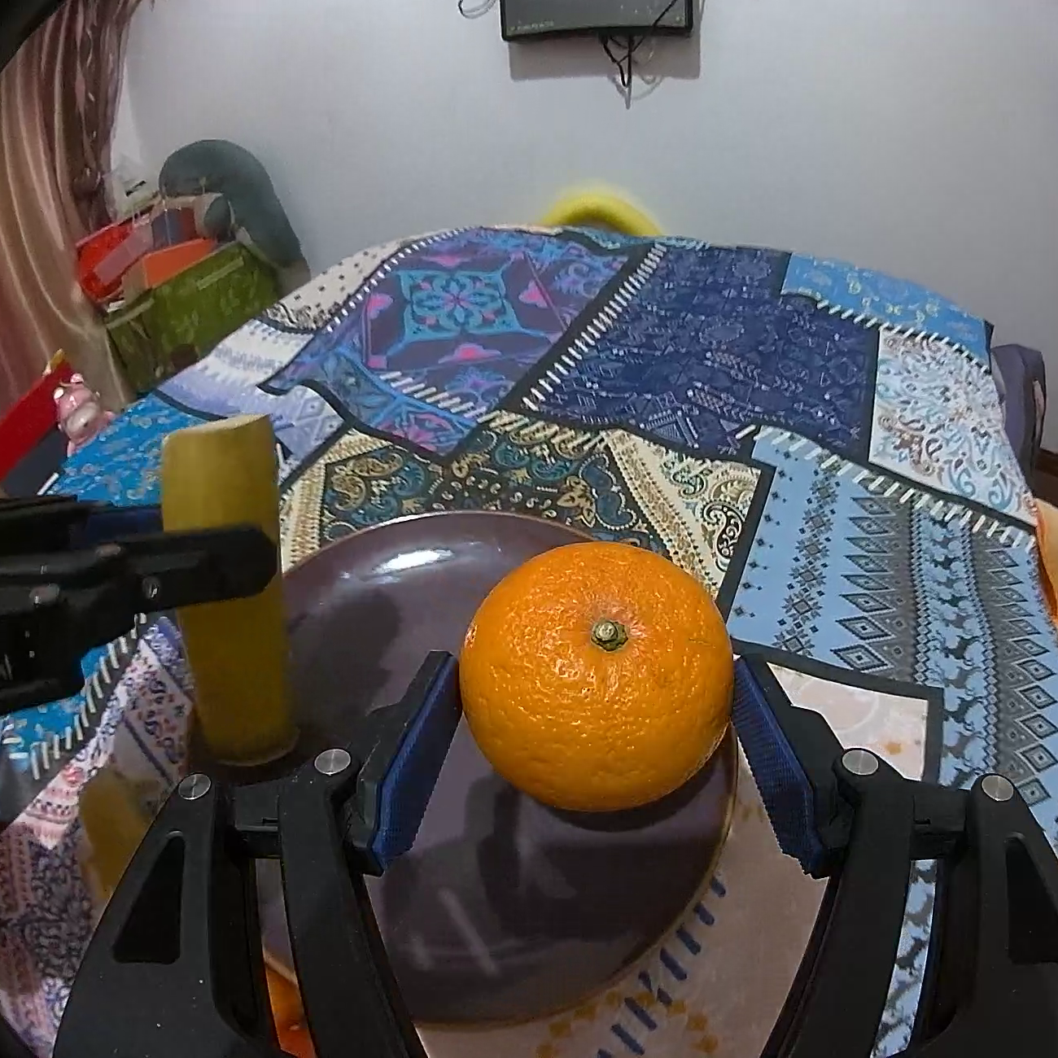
Prompt: Tell me how wide the large orange at (x=599, y=655) is. No need to be exact. Say it as you would aloud.
Response: Six centimetres

Prompt: Straight-line distance, the large orange at (x=599, y=655) to the patterned cloth at (x=657, y=395)? No need to be exact. Say it as you would aloud.
Response: Twenty-two centimetres

Prompt: Is the patterned cloth at (x=657, y=395) farther from the camera than the plate at (x=513, y=909), or is it the other way around?
Response: The patterned cloth

Prompt: Distance of the large orange at (x=599, y=655) from the lens? No need to be exact. Say it as you would aloud.
Response: Ten centimetres

